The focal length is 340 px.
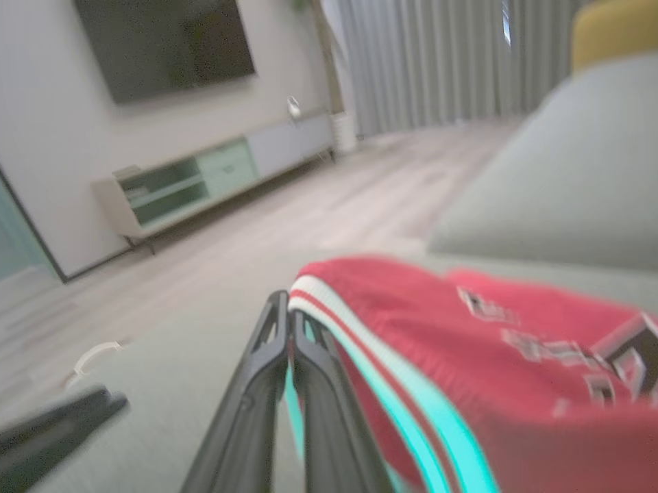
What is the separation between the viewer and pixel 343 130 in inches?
134.34

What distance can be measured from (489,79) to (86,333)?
359.2 centimetres

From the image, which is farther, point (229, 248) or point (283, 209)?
point (283, 209)

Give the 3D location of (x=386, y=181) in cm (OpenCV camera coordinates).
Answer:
(35.1, -40.5, 221.4)

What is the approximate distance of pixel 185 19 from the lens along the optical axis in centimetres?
228.6

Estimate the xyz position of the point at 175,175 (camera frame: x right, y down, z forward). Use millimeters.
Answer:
(-974, -454, 2092)

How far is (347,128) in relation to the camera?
3.437 metres

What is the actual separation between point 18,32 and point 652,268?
8.492 feet

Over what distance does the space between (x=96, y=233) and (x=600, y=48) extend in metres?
3.160

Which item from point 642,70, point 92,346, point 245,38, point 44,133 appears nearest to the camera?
point 92,346

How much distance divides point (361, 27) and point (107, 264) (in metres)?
3.320

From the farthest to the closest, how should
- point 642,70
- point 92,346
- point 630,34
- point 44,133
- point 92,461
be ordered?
point 630,34 > point 44,133 > point 642,70 > point 92,346 > point 92,461

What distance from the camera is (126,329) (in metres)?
1.205

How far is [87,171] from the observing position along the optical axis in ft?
6.212

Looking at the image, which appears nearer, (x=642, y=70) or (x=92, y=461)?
(x=92, y=461)

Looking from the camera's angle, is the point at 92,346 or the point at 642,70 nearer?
the point at 92,346

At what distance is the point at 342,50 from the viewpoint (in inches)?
140.96

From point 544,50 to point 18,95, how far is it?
367.7 cm

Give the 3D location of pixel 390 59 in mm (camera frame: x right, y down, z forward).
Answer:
(601, -1865, 3613)

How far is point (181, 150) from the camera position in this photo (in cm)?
236.0

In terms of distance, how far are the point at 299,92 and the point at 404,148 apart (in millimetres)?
1113

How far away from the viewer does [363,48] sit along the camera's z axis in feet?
12.138

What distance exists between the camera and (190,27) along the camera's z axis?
91.34 inches
